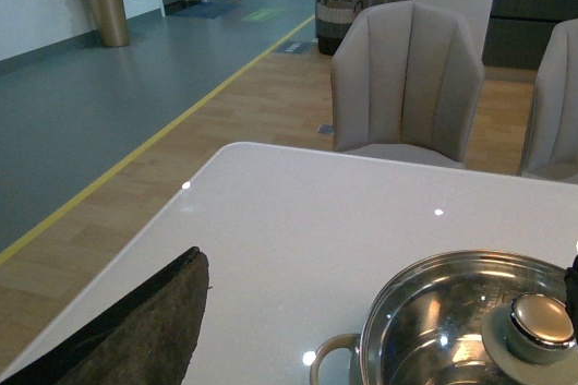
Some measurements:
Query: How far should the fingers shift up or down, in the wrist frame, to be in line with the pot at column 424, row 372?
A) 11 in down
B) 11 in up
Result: A) 11 in down
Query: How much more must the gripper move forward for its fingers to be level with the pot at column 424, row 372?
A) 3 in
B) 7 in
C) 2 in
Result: B) 7 in
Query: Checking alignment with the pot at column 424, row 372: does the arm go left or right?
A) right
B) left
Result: A) right
